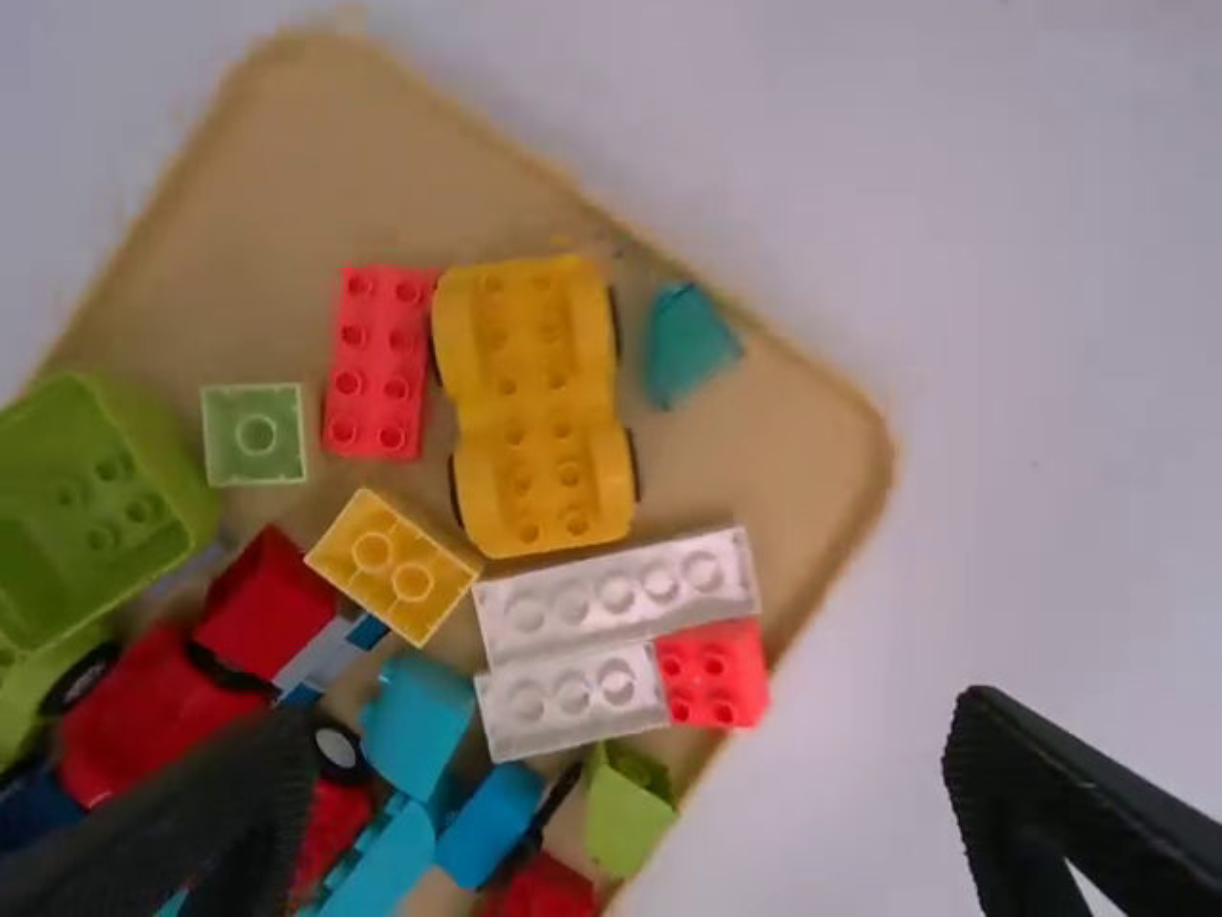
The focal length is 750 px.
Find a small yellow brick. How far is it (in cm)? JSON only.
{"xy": [396, 566], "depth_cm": 25.3}
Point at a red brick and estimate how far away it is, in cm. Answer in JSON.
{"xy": [379, 362], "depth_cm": 26.0}
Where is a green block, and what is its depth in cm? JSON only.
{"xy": [98, 505], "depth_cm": 24.6}
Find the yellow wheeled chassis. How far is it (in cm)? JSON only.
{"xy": [535, 407], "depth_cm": 25.4}
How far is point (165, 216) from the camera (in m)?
0.267
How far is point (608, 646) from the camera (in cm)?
26.3
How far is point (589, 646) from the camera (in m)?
0.263
